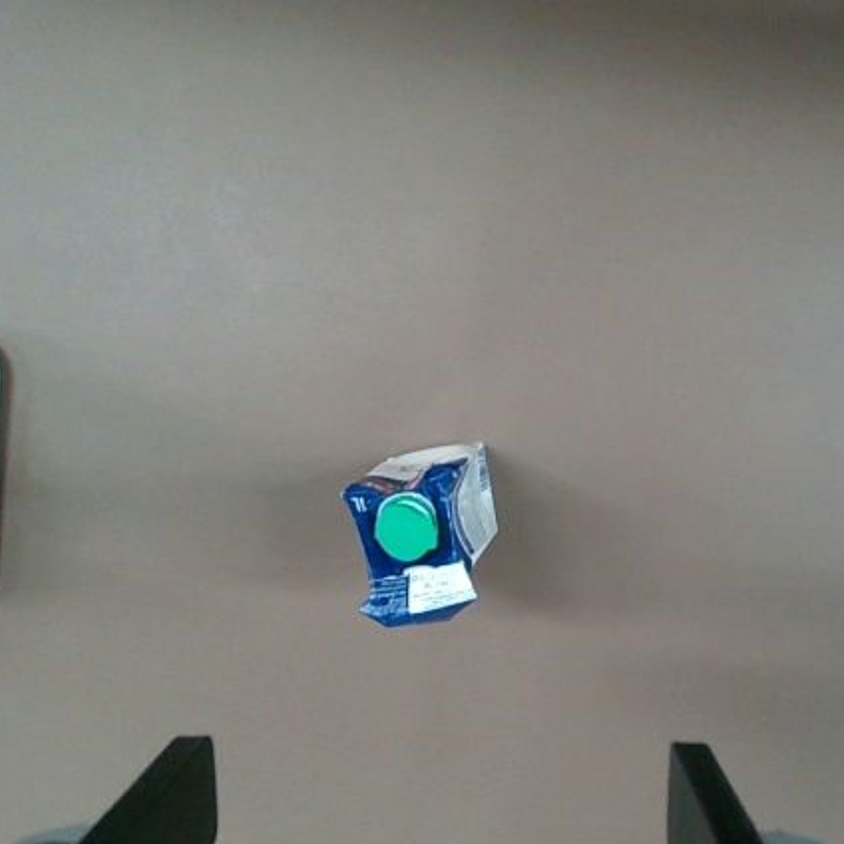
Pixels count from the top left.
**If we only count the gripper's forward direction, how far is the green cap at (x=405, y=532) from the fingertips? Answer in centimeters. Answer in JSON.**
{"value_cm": 24.6}

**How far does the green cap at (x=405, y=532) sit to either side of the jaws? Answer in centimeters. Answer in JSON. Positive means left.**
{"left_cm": 3.7}

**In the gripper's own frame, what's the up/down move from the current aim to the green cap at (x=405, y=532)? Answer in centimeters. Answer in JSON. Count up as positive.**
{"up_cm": 0.4}

